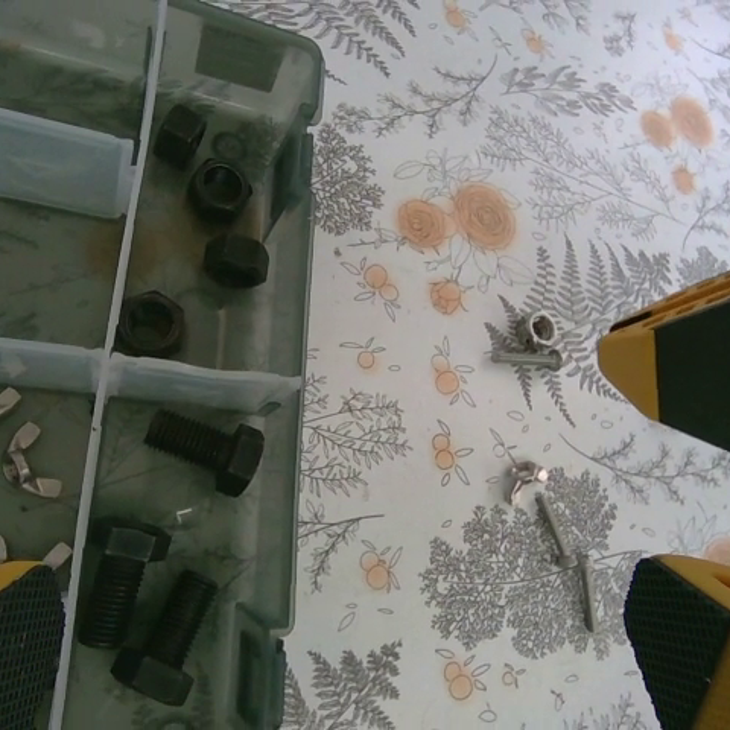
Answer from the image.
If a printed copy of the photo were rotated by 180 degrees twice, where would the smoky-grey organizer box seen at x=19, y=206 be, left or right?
left
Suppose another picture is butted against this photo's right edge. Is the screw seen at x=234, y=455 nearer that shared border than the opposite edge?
no
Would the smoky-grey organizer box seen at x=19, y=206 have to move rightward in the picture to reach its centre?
yes
